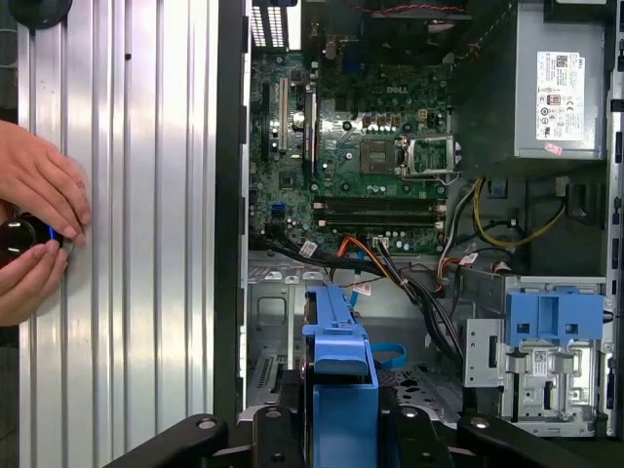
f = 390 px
1. the depth at the small black knob at [20, 239]? Answer in meters.
It's about 0.438 m away.
2. Point [582, 161] — depth? Answer in meters.
0.344 m from the camera.
3. Is the separation between point [137, 18] and the camera under 0.96 m?
Yes
4. For this image, determine the depth of point [610, 340]. Answer in meters.
Maybe 0.337 m.
